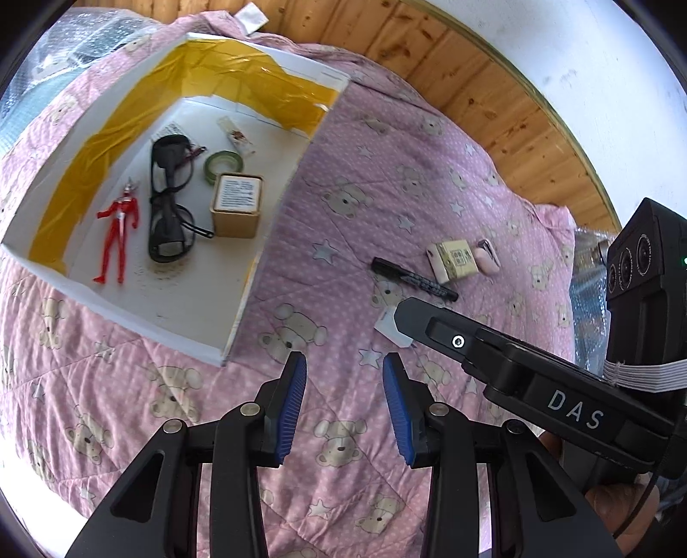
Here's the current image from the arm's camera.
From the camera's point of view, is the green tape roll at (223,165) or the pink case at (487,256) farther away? the pink case
